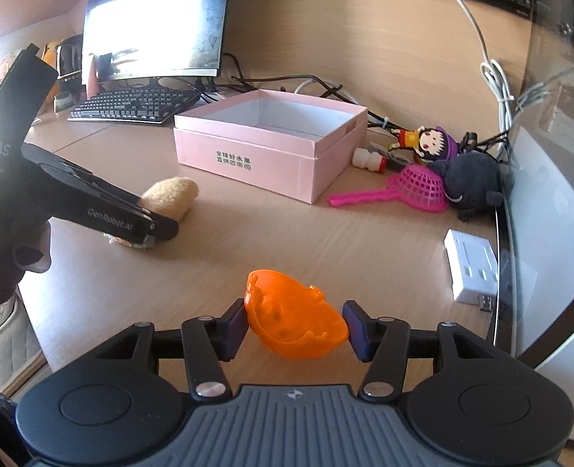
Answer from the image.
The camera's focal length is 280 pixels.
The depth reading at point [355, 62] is 0.431 m.
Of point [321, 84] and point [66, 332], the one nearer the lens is point [66, 332].
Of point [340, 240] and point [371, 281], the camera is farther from point [340, 240].
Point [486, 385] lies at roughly 0.048 m from the camera.
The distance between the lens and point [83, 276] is 0.193 m.
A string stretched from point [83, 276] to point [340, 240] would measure 0.221 m.
